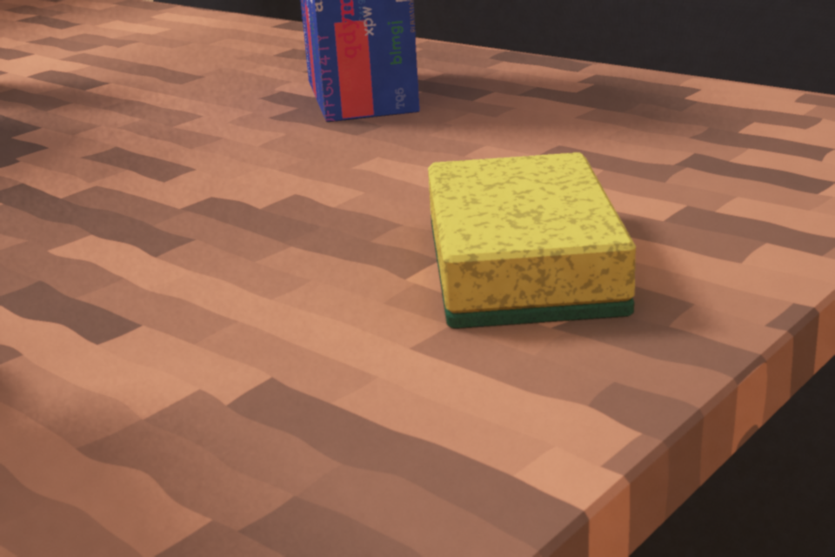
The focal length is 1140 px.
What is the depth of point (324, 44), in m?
0.645
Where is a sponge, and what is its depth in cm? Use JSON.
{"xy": [528, 242], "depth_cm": 41.3}
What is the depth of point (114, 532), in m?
0.318
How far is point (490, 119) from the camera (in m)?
0.651
